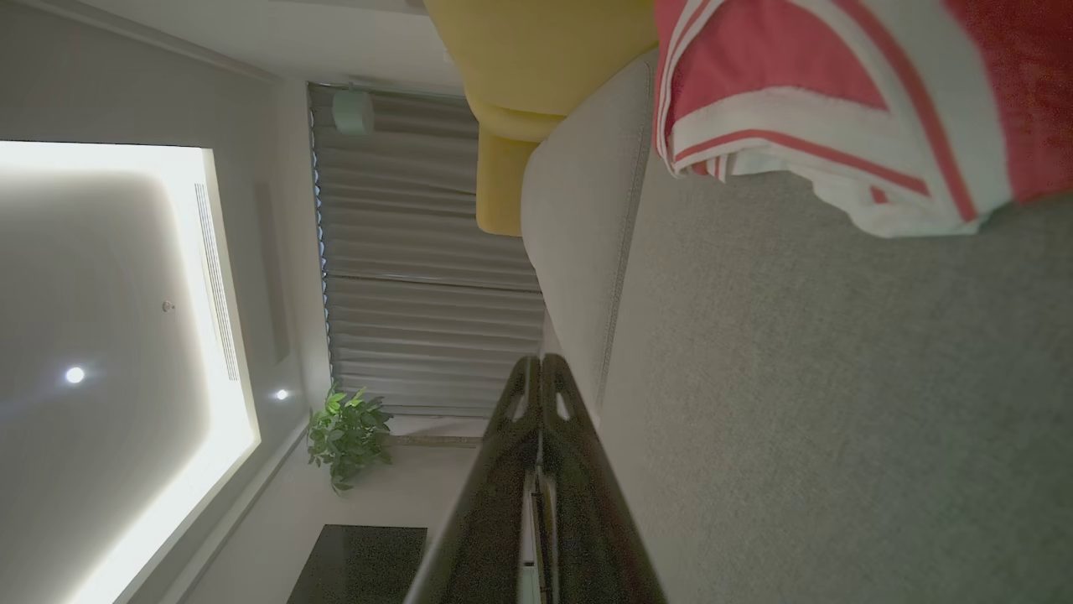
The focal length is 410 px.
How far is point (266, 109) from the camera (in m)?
3.07
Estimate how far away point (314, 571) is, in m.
2.50
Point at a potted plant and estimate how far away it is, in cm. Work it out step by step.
Position in the image: (348, 430)
Endpoints: (347, 489), (350, 397)
Apparent size = sqrt((350 - 347)^2 + (489 - 397)^2) = 92 px
Physical size: about 73.5 cm
Depth = focal length * physical size / apparent size = 410 * 73.5 / 92 = 327.6 cm
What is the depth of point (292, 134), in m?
3.20
